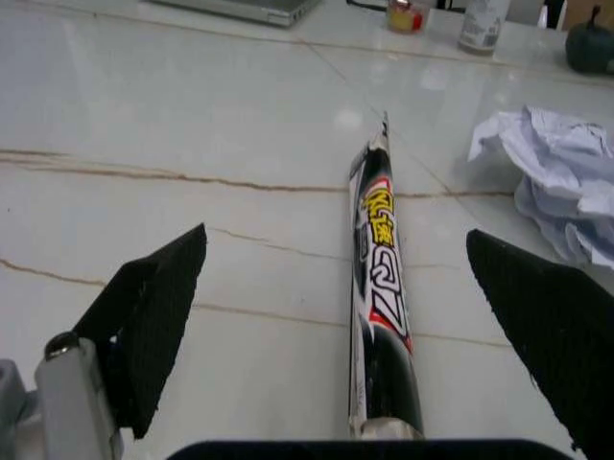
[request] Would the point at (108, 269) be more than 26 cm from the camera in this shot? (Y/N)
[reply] N.
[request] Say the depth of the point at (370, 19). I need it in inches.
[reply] It's about 21.5 in away.
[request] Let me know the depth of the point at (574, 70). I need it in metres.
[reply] I'd say 0.444 m.
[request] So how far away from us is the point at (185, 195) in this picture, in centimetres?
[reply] Somewhere near 24.7 cm.
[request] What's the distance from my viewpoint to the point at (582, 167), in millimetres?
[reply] Close to 228 mm.
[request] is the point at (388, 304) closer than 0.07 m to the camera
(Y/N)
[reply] N.
